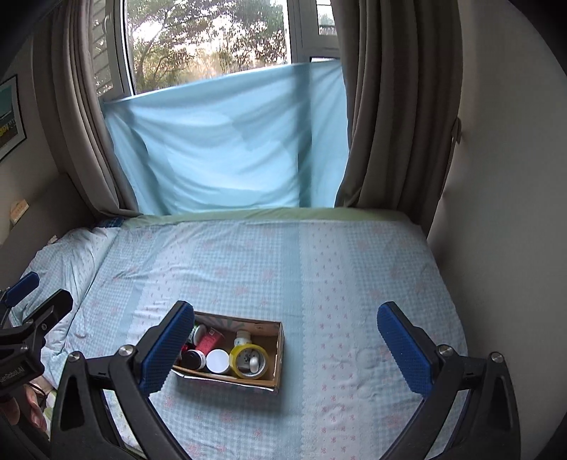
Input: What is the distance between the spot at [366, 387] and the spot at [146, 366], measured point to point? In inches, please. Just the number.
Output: 22.8
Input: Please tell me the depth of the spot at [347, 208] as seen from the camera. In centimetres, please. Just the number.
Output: 93.3
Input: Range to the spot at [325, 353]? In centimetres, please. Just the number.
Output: 53.3
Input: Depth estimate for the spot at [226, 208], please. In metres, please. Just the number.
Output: 1.262
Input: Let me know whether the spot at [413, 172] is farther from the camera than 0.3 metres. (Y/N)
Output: Y
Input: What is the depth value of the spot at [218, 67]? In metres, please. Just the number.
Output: 0.724
